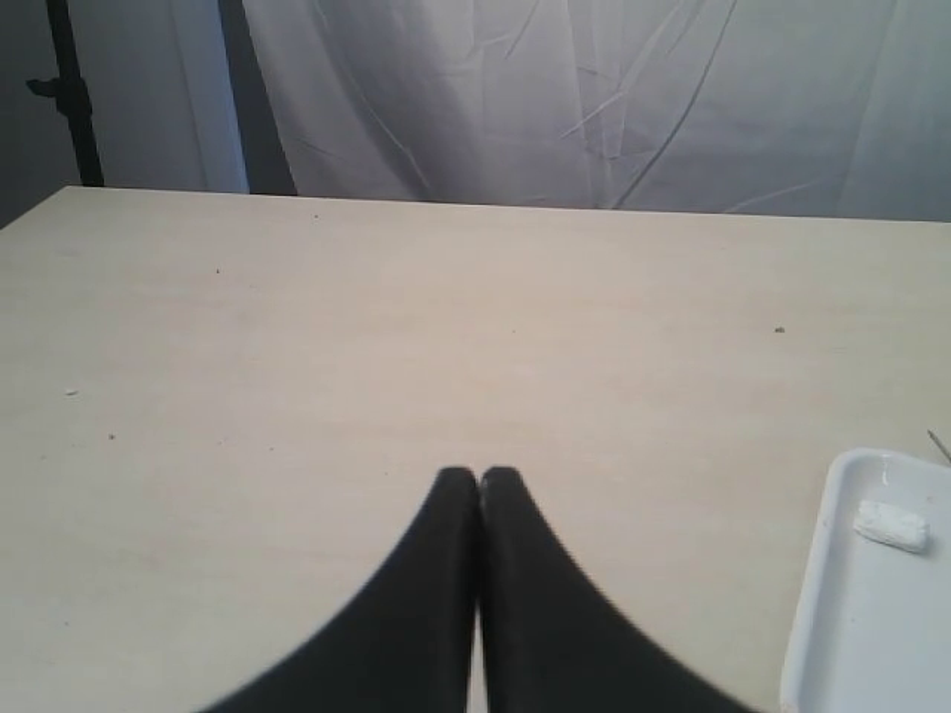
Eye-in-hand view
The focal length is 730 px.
Side offset from my fingertips to the tray at (x=870, y=639)? I need it in centimeters.
Answer: right by 15.6 cm
What is the projected distance from the fingertips to the tray at (x=870, y=639) along the approach direction? I need it in centimeters.
Answer: 13.1 cm
